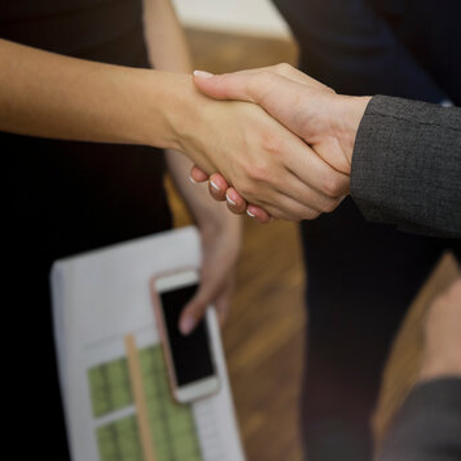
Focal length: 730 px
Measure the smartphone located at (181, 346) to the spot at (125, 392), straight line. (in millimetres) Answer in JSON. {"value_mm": 73}
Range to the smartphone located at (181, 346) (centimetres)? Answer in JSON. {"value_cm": 76}
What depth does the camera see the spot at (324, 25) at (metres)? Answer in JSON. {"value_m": 0.86}
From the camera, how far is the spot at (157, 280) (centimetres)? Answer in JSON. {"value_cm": 77}
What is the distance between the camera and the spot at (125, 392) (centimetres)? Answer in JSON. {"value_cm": 73}
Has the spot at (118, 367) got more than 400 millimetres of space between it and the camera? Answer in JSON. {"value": true}
